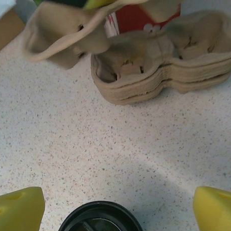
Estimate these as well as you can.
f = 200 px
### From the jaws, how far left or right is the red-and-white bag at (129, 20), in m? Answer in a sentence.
The lateral offset of the red-and-white bag at (129, 20) from the gripper fingertips is 0.020m to the right.

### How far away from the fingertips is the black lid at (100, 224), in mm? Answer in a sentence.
The gap from the gripper tips to the black lid at (100, 224) is around 102mm.

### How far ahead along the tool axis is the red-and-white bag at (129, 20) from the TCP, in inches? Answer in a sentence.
Depth-wise, along the approach, the red-and-white bag at (129, 20) lies in front of the fingers by 11.6in.

